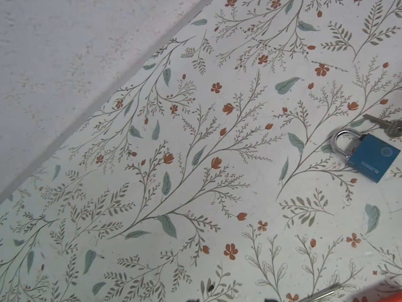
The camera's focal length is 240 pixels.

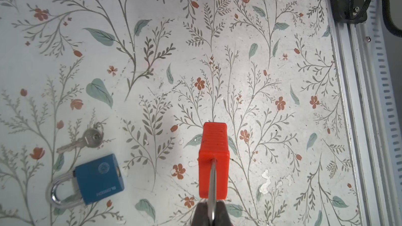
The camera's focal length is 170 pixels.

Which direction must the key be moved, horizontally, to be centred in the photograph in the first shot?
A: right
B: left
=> B
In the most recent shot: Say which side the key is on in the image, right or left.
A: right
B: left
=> B
